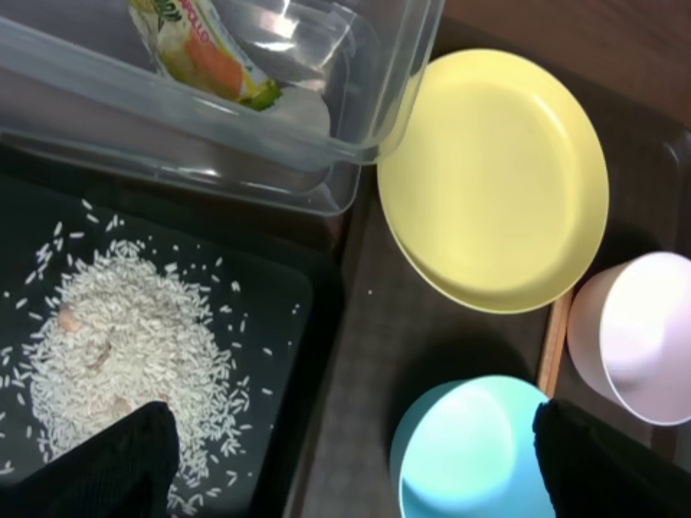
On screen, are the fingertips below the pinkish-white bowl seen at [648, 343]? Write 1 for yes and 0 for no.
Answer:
1
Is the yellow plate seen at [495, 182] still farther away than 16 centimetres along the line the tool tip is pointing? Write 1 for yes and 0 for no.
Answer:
1
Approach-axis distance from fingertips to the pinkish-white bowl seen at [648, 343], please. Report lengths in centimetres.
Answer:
~23.1 centimetres
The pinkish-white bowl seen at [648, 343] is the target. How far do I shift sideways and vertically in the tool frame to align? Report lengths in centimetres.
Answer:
23.4 centimetres right and 14.8 centimetres down
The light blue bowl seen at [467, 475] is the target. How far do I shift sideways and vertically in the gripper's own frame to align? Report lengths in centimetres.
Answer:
7.9 centimetres right and 20.3 centimetres down
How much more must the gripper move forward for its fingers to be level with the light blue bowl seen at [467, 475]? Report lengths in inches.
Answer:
~6.0 inches
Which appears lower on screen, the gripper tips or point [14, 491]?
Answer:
point [14, 491]
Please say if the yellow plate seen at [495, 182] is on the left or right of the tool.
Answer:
right
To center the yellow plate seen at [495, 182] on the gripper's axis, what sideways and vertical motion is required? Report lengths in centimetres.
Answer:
10.5 centimetres right and 2.7 centimetres down
